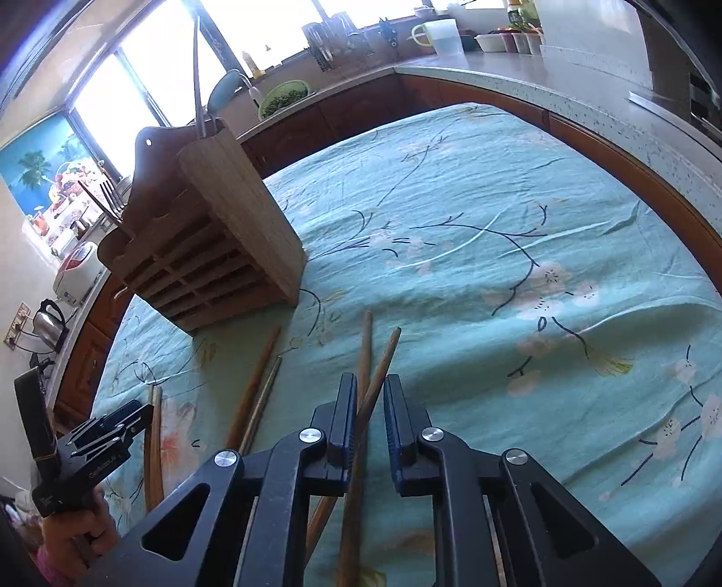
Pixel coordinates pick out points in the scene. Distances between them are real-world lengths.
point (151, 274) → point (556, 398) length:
27.7 cm
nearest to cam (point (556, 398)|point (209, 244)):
point (556, 398)
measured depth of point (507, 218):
17.3 cm
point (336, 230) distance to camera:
24.2 cm
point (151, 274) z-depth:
17.3 cm
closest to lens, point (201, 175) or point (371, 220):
point (201, 175)
